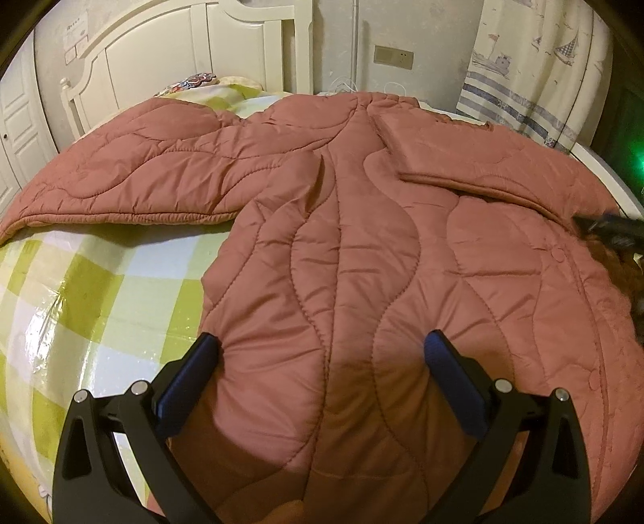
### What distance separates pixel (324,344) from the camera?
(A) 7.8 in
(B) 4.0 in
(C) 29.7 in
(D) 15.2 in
B

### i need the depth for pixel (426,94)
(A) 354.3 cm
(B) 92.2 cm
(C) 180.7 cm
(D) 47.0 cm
B

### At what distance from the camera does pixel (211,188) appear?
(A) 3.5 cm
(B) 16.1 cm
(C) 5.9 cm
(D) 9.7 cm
B

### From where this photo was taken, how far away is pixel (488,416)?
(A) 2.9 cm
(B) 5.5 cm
B

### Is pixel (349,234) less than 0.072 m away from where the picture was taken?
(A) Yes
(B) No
B

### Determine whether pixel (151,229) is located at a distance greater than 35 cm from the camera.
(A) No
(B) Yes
A

